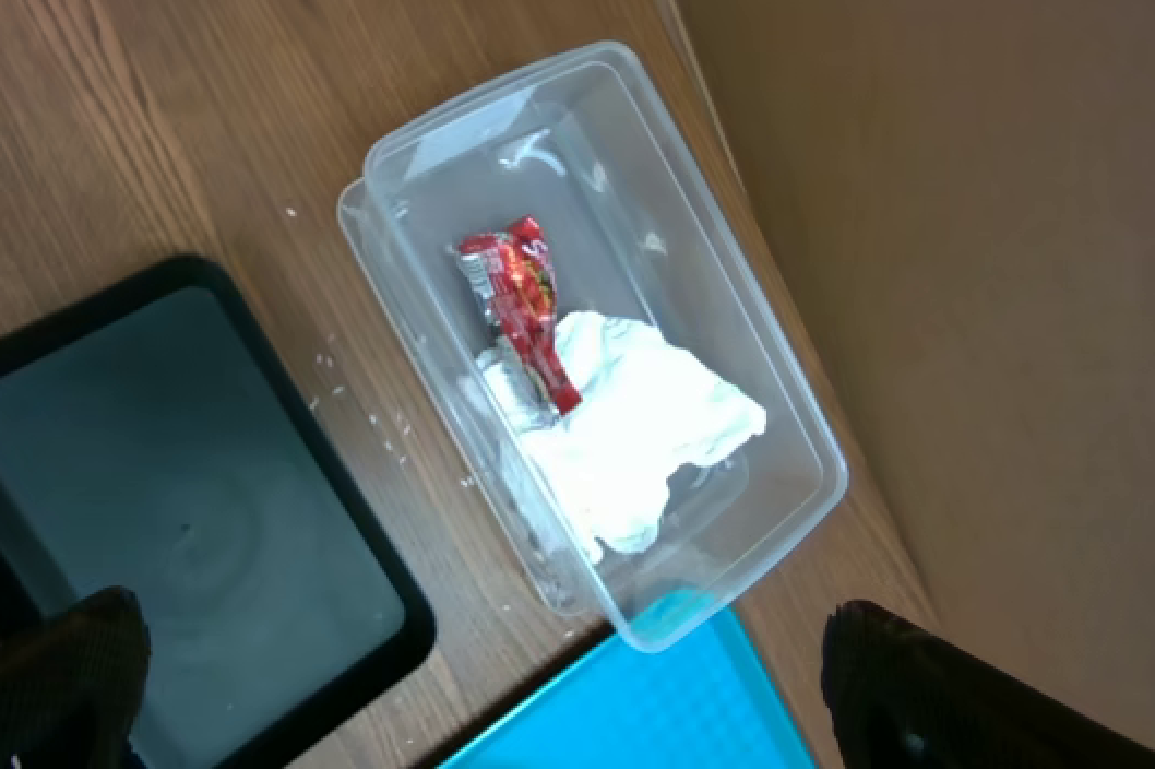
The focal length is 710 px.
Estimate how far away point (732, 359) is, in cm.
47.8
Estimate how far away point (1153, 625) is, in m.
0.441
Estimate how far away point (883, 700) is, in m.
0.082
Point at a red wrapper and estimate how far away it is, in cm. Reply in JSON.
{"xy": [503, 258], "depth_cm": 46.4}
